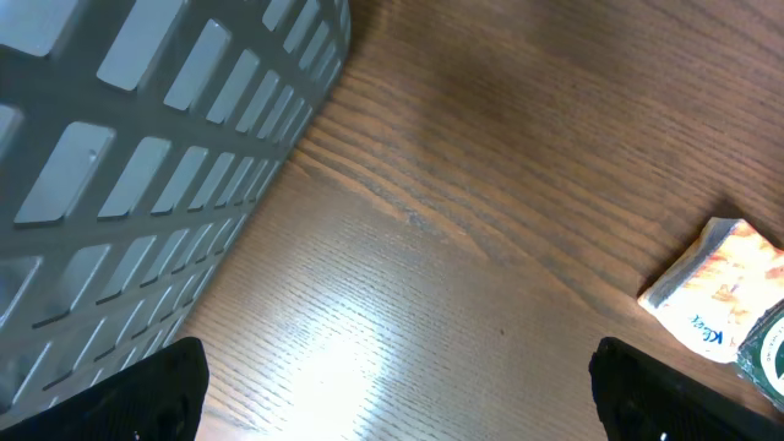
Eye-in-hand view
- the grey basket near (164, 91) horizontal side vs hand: Left.
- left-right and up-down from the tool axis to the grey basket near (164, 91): Left 6.6 cm / up 5.6 cm.
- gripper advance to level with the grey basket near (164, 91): 4.9 cm.
